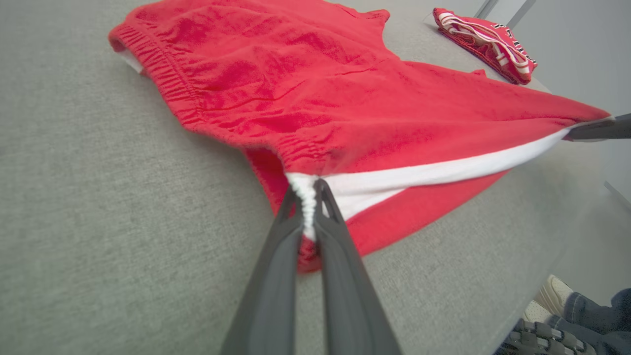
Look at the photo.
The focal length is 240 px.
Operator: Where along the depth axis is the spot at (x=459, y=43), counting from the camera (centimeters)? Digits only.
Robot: 38.6
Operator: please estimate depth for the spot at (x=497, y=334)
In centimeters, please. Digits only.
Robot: 14.4
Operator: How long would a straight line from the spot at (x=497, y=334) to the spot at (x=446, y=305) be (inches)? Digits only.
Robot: 1.5
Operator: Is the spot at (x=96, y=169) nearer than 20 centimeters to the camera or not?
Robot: Yes.
